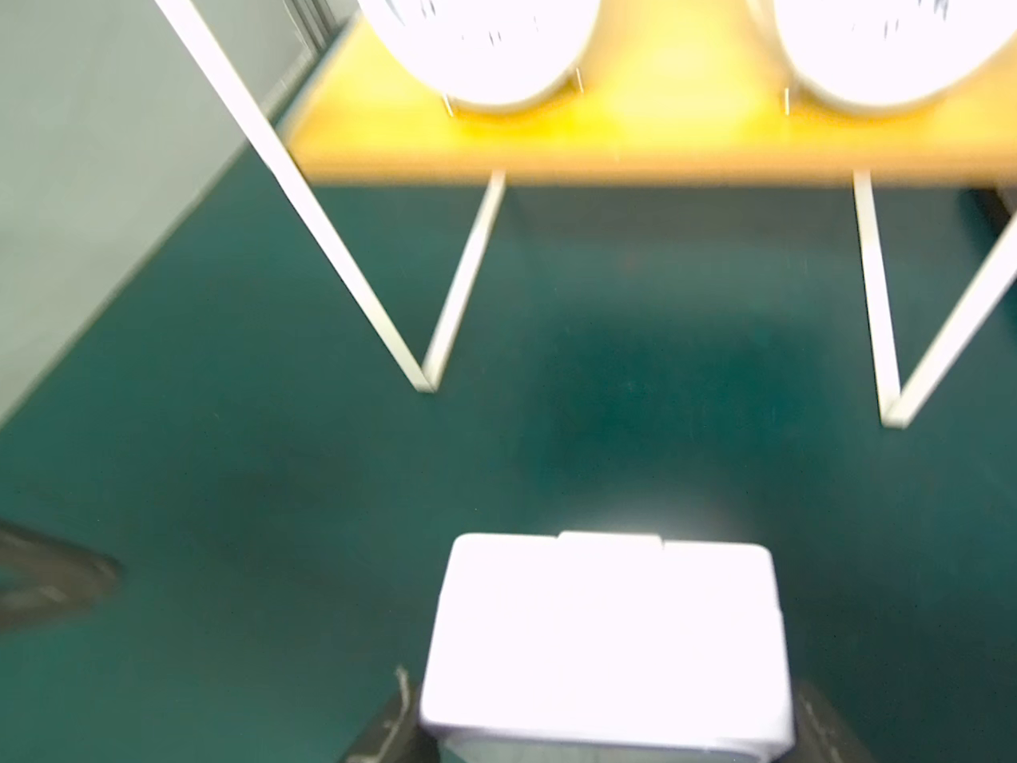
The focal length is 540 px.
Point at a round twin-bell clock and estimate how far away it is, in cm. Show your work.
Position in the image: (482, 17)
Edge pixels: (373, 28), (593, 28)
Size in the image = 593 − 373 = 220 px
Physical size ≈ 7.4 cm
Distance from the camera = focal length × physical size ÷ size in the image = 540 × 7.4 ÷ 220 = 18.2 cm
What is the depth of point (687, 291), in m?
0.388
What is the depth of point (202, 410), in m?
0.381
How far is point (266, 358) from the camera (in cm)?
39.9
